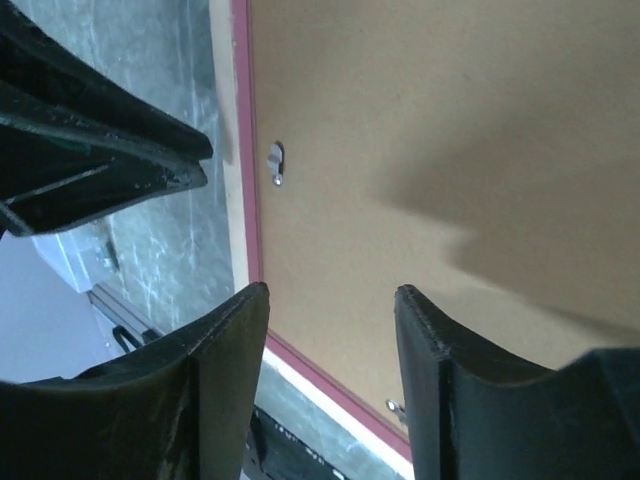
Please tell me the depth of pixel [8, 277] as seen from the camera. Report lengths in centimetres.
56.7cm.
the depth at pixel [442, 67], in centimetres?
The depth is 13.3cm.
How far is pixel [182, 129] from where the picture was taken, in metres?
Somewhere near 0.207m.
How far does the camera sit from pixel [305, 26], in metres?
It's about 0.164m away.
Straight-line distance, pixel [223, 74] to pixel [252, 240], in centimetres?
Looks like 8.9cm.
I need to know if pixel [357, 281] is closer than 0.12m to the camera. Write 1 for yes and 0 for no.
0
